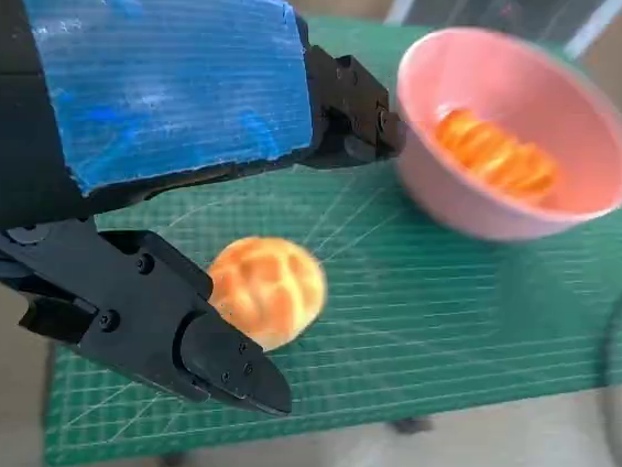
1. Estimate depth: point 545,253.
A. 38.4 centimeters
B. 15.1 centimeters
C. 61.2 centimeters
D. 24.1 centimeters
A.
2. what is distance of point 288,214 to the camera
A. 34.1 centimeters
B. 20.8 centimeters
A.
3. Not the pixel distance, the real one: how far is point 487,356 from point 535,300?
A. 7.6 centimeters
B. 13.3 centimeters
A.
